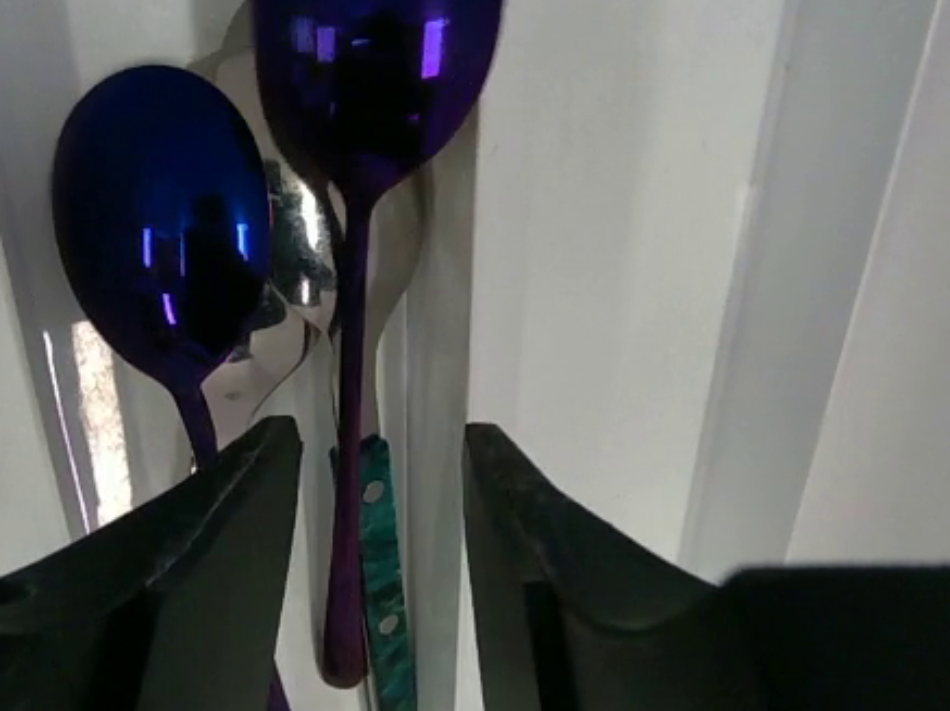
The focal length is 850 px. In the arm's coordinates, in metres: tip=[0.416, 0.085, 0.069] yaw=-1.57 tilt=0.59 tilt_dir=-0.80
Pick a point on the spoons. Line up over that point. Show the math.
Spoons: at (377, 1)
Where the gripper would land: (320, 362)
Error right in the picture ≈ 0.008 m
Error up in the picture ≈ 0.070 m
Picture right, in the arm's axes = (cos(yaw), sin(yaw)) = (cos(-1.57), sin(-1.57)) = (0.001, -1.000)
Picture up, in the arm's axes = (-sin(yaw), cos(yaw)) = (1.000, 0.001)
Move = error right * picture right + error up * picture up = 0.008 * (0.001, -1.000) + 0.070 * (1.000, 0.001) = (0.070, -0.008) m
Target = tip + move = (0.416, 0.085) + (0.070, -0.008) = (0.486, 0.077) m
Length of the move = sqrt(0.070^2 + (-0.008)^2) = 0.070 m
Already lined up (within 0.02 m)? 0.070 >= 0.02, so no
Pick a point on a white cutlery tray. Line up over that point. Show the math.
White cutlery tray: at (814, 133)
Where the gripper would land: (320, 362)
Error right in the picture ≈ 0.131 m
Error up in the picture ≈ 0.033 m
Picture right, in the arm's axes = (cos(yaw), sin(yaw)) = (cos(-1.57), sin(-1.57)) = (0.001, -1.000)
Picture up, in the arm's axes = (-sin(yaw), cos(yaw)) = (1.000, 0.001)
Move = error right * picture right + error up * picture up = 0.131 * (0.001, -1.000) + 0.033 * (1.000, 0.001) = (0.033, -0.131) m
Target = tip + move = (0.416, 0.085) + (0.033, -0.131) = (0.449, -0.046) m
Length of the move = sqrt(0.033^2 + (-0.131)^2) = 0.135 m
Already lined up (within 0.02 m)? 0.135 >= 0.02, so no
